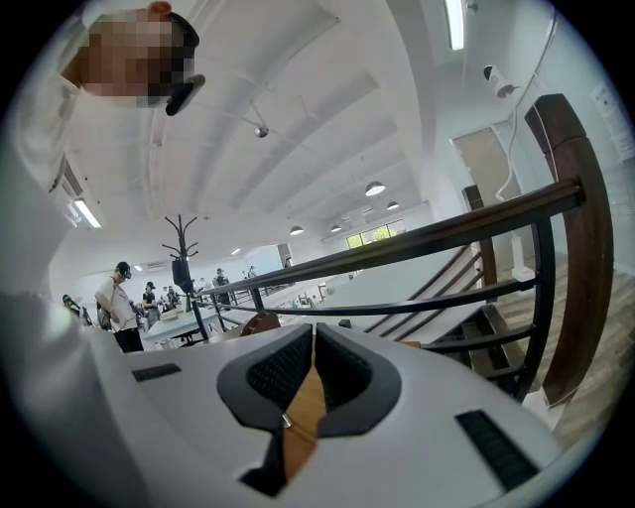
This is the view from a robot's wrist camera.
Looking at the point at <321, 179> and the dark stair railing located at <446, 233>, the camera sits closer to the dark stair railing located at <446, 233>.
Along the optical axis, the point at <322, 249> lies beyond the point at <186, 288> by 5.3 meters.
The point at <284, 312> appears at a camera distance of 0.8 meters.
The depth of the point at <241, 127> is 2.2 meters.
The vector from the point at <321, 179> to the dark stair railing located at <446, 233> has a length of 4.9 meters.
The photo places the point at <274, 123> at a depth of 2.4 meters.
